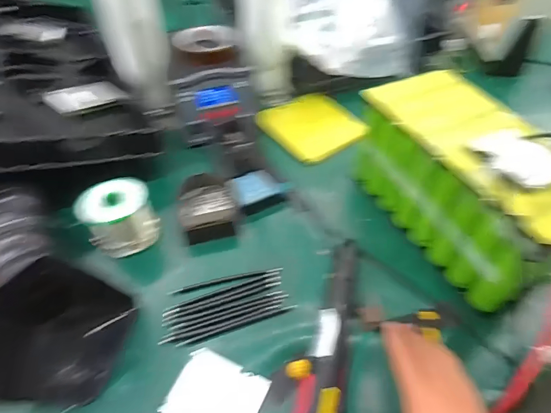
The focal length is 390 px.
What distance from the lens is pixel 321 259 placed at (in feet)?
1.589

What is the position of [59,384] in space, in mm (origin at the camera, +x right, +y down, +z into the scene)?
(-211, 175, 393)

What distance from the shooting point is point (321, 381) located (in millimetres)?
365

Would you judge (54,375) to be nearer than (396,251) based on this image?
Yes

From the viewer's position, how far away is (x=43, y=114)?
23.04 inches

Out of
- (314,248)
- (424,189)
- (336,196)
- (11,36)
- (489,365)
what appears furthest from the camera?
(11,36)

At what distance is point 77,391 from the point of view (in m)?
0.397

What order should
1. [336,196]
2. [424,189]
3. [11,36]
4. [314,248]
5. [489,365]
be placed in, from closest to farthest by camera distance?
[489,365] < [424,189] < [314,248] < [336,196] < [11,36]

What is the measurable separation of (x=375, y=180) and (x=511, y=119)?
17.7 cm

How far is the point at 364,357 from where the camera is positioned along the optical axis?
0.405 metres

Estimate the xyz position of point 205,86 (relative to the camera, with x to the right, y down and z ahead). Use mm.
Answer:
(-105, -182, 598)

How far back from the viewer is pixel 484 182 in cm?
37.2

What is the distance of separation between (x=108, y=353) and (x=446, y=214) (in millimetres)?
398

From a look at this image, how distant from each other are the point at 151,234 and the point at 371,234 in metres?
0.288

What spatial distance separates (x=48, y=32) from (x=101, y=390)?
649mm

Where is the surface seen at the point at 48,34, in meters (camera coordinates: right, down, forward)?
(-0.414, -0.314, 0.732)

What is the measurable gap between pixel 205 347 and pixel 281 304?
9.7cm

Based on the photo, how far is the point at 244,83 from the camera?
1.982ft

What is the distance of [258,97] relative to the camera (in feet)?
2.206

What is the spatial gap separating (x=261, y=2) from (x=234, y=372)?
0.527 m

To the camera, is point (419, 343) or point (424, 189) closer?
point (419, 343)

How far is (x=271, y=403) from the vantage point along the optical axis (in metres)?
0.376
